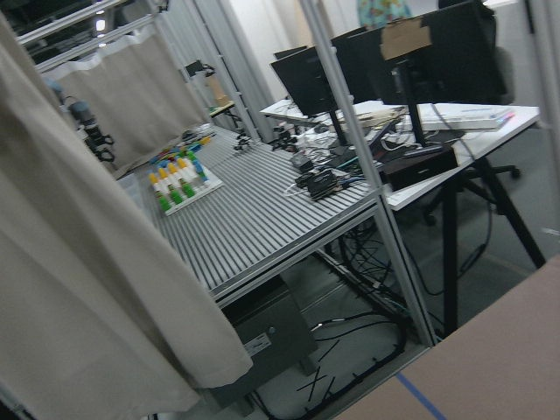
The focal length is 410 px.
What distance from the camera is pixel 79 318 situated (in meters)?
1.035

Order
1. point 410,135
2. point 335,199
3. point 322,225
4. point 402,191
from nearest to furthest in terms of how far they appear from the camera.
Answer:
point 322,225 → point 335,199 → point 402,191 → point 410,135

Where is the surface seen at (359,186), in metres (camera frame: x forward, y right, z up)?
(1.305, 0.254, 0.080)

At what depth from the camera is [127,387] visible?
1.133 m

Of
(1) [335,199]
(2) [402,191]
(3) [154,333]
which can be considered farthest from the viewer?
(2) [402,191]

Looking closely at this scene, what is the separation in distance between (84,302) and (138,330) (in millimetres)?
157

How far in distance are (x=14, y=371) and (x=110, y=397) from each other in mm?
261

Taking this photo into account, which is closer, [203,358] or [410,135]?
[203,358]

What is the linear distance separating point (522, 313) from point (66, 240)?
3.086 ft

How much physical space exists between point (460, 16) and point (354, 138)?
0.503 metres

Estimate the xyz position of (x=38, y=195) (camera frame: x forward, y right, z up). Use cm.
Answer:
(93.2, -55.4, 3.7)

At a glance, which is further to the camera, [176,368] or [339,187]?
[339,187]

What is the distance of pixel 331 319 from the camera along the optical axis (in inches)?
76.83

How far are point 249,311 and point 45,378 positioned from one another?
2.107 feet

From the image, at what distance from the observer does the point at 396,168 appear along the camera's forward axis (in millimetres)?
1418

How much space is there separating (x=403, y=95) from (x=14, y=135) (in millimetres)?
1232

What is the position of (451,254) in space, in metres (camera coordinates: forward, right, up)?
(1.580, 0.668, -0.165)

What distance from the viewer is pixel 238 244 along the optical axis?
1316mm

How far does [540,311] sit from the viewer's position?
62.5 cm

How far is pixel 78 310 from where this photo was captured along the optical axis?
1025mm

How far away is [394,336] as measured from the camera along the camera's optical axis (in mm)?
1714

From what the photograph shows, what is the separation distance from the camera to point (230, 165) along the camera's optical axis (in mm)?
2136

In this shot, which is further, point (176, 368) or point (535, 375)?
point (176, 368)
